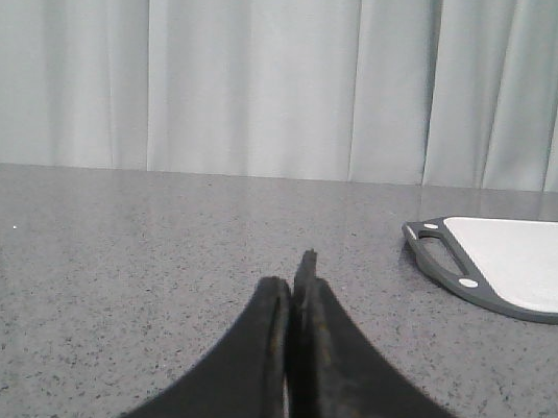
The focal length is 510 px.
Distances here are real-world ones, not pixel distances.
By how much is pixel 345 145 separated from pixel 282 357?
2.323ft

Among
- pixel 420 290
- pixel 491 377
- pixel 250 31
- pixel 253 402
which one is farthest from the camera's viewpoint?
pixel 250 31

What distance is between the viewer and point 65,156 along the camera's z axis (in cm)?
82.1

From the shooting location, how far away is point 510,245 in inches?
20.65

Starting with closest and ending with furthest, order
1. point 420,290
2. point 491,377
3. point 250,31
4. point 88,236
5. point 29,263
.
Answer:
point 491,377, point 420,290, point 29,263, point 88,236, point 250,31

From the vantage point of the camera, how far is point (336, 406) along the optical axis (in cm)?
7.0

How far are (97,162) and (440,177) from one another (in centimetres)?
54.1

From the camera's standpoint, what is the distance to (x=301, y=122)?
780 millimetres

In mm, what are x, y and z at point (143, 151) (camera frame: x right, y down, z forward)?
(-212, -90, 810)

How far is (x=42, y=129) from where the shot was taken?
80.7cm

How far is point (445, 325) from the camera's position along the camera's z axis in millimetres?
371

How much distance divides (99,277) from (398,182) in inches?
20.04

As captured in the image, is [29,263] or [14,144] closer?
[29,263]

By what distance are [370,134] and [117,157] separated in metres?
0.398

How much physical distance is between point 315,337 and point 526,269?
42.9 centimetres

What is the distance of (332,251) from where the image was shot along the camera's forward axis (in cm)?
50.7

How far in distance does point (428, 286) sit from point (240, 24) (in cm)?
49.1

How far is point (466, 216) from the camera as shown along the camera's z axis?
64.4 centimetres

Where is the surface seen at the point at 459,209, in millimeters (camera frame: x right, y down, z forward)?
(241, 0, 675)

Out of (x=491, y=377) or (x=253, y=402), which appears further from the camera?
(x=491, y=377)

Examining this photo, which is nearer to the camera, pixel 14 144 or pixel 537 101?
pixel 537 101

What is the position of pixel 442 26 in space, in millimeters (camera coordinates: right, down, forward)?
(234, -261, 723)

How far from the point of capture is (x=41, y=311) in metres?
0.377
